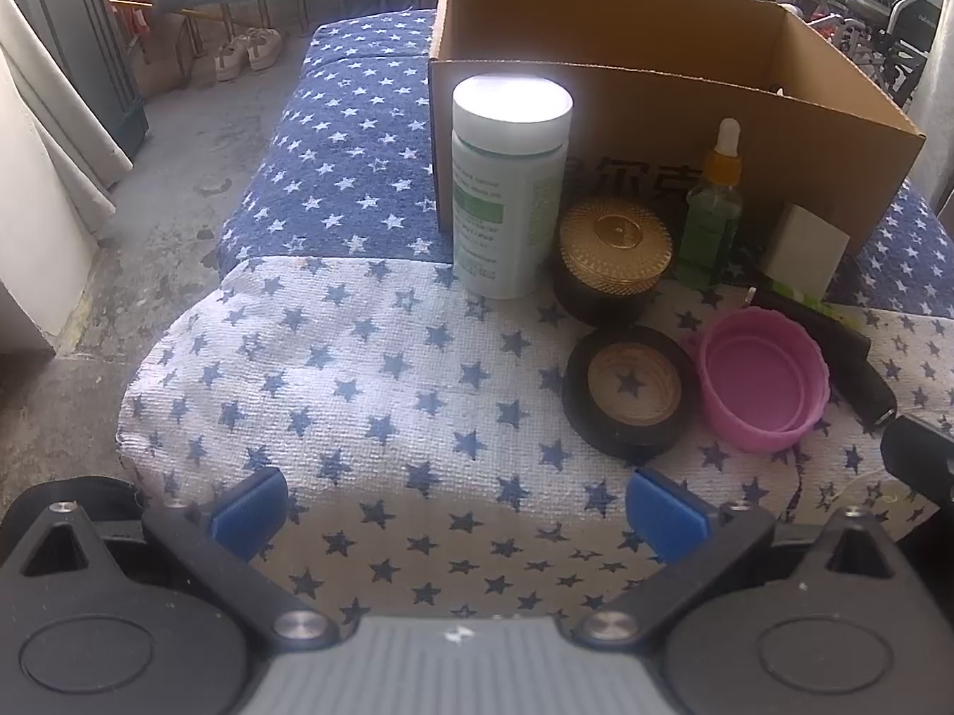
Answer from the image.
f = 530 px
(1) To tow the pink lid toward the nearer side edge of the picture, do you pull it left?
Solution: No
(2) Listing the white charger block at <805, 250> and the black tape roll by position from left to right, someone accidentally reversed the order. Which ended up first, the black tape roll or the white charger block at <805, 250>?
Solution: The white charger block
(3) Sliding the pink lid straight sideways in the image until it meets the gold-lidded black jar, which direction would it travel: right or left?
Solution: Left
(4) Always grabbing the leftmost remaining item in view, which of the white charger block at <805, 250> or the black tape roll gets picked second?
Solution: The white charger block
